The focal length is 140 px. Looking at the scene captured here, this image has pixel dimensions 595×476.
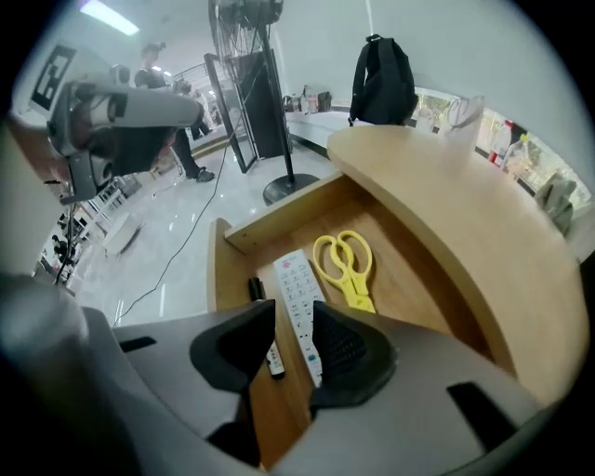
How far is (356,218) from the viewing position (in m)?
0.24

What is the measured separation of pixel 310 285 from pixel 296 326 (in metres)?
0.06

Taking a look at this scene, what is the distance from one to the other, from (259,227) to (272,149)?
1.53 m

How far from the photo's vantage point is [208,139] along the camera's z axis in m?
2.43

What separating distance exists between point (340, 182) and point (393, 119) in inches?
25.89

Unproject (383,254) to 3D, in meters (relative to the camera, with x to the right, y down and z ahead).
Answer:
(0.133, 0.030, 0.189)

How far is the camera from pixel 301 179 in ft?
3.11

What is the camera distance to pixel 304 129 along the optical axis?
1.39 metres

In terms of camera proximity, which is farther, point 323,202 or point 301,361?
point 323,202

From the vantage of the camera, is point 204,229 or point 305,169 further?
point 305,169

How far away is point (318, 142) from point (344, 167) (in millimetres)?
1384

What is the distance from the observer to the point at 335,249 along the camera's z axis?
0.21 m

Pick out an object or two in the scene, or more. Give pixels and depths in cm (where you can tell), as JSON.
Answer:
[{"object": "black marker", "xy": [253, 291], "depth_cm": 20.6}, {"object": "open wooden drawer", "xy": [219, 270], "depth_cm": 17.2}, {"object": "round wooden table", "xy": [445, 194]}, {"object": "white remote", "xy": [295, 278], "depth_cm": 18.8}]

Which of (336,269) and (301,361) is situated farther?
(336,269)

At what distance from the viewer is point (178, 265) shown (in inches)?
28.34

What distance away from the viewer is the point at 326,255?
0.22 metres

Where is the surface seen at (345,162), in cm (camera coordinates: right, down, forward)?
(6.3, -9.0, 15.8)

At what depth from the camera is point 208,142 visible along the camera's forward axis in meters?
2.42
